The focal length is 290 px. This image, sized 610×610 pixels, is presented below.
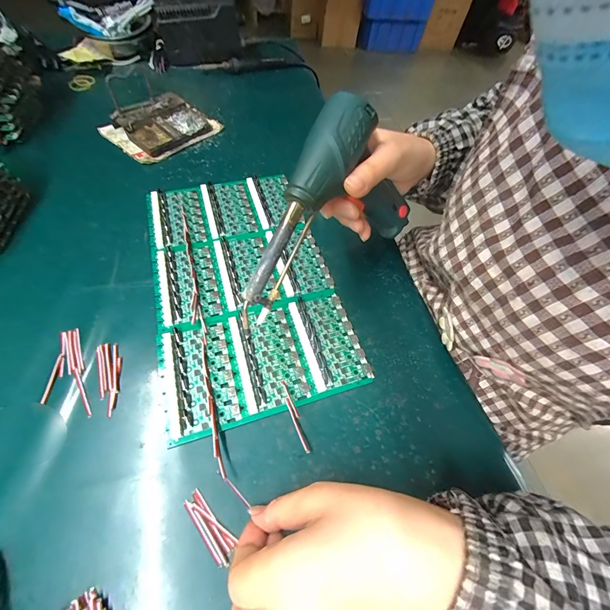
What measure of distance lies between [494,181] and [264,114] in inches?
17.15

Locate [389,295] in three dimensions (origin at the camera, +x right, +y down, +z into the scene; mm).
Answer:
(95, -11, 327)

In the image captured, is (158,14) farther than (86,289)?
Yes

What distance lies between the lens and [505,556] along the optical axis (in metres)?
0.15

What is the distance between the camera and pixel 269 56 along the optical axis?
591mm

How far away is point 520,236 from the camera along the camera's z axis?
19.4 cm

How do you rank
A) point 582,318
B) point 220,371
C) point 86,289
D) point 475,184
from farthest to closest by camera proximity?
point 86,289
point 220,371
point 475,184
point 582,318

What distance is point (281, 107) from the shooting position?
1.708 ft

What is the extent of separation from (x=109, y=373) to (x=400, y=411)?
26.6 cm

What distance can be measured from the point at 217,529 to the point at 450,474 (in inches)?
7.29

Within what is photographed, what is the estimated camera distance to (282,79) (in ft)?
1.85

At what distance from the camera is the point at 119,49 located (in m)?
0.55

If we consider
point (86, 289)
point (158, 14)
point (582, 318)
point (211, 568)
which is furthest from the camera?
point (158, 14)

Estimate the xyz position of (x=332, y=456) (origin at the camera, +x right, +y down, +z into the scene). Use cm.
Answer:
(2.3, 12.6, 24.1)

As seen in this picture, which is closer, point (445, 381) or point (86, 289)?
point (445, 381)

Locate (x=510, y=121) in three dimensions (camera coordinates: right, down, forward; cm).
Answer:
(15.0, -13.5, 21.3)

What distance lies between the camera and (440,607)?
0.15 meters

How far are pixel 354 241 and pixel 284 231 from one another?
16.7cm

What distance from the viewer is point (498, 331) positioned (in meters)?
0.22

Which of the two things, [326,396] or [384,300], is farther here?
[384,300]

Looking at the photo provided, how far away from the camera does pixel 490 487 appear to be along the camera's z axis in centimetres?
23.2

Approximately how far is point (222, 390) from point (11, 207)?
34.6 centimetres

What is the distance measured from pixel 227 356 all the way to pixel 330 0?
2.84 m
